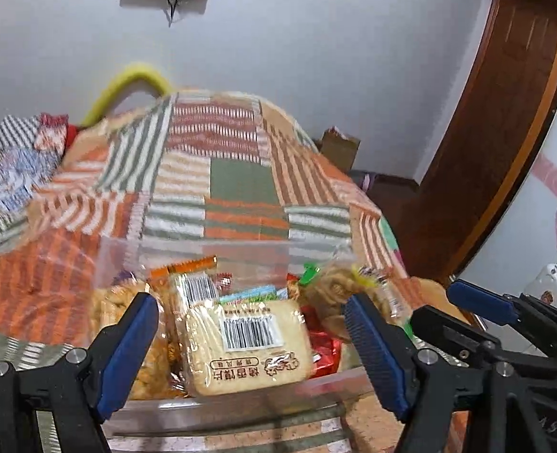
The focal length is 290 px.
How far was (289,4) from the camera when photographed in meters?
1.175

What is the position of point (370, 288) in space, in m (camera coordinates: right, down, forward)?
(0.065, 0.044, 0.198)

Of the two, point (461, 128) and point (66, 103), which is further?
point (461, 128)

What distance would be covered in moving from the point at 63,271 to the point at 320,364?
0.938ft

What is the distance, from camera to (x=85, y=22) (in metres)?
0.899

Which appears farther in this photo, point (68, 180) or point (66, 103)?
point (66, 103)

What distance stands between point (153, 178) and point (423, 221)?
202.5 cm

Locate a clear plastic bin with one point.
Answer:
[200,248]

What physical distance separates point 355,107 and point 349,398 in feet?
5.859

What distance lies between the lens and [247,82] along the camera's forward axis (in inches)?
55.68

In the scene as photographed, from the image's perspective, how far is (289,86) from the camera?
1496mm

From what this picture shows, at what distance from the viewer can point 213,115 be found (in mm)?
564

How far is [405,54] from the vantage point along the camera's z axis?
1532 millimetres

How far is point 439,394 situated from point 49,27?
5.498ft

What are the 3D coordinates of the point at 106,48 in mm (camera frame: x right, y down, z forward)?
(-803, -856, 1031)

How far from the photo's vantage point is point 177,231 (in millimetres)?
349

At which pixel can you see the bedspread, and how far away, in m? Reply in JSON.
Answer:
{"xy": [243, 188], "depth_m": 0.465}

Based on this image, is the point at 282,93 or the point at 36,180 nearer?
the point at 36,180

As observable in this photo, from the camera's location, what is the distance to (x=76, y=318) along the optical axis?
0.221 meters
